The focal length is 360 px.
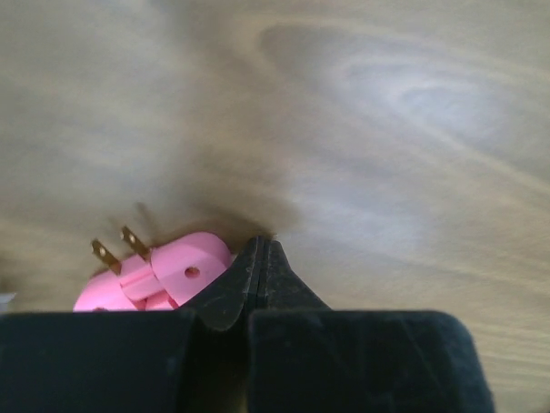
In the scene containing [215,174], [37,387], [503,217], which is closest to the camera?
[37,387]

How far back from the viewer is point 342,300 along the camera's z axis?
0.556 feet

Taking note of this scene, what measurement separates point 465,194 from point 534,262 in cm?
6.1

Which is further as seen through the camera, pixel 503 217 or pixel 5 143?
pixel 503 217

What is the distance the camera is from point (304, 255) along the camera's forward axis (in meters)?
0.156

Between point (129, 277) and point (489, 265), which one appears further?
point (489, 265)

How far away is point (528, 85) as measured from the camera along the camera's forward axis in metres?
0.135

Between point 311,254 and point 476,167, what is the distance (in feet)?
0.258

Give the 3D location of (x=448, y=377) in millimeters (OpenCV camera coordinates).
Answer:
(15, 15, 30)

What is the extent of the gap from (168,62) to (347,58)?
61 mm

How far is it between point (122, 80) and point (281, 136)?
5.7cm

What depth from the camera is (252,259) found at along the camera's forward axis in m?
0.116

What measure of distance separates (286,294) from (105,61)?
9.4cm

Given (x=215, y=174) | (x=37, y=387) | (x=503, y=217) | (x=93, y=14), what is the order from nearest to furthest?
(x=37, y=387), (x=93, y=14), (x=215, y=174), (x=503, y=217)

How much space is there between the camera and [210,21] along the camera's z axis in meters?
0.113

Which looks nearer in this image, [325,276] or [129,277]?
[129,277]

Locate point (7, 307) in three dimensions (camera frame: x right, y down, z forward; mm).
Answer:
(-113, 42, 149)

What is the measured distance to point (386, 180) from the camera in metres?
0.145

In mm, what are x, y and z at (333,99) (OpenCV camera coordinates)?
(21, -39, 129)

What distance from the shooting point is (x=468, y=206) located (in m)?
0.155

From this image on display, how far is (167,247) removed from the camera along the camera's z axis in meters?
0.141

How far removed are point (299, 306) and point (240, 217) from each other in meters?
0.070

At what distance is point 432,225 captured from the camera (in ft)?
0.516
